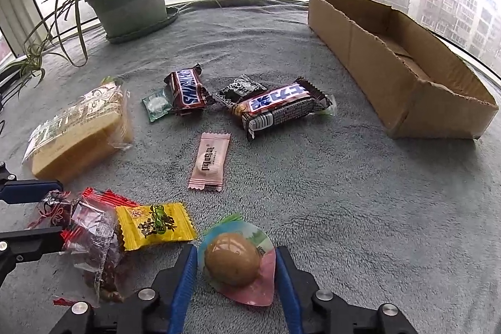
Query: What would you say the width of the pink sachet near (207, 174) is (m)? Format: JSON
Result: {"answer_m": 0.020}
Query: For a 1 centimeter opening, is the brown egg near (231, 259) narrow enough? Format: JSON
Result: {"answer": false}
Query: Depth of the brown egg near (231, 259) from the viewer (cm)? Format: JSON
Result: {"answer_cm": 10.4}
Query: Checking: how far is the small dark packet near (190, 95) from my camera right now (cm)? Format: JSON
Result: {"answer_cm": 17.5}
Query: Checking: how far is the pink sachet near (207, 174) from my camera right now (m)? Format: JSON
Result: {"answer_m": 0.150}
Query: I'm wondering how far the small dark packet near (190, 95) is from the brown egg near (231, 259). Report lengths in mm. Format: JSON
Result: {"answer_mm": 137}
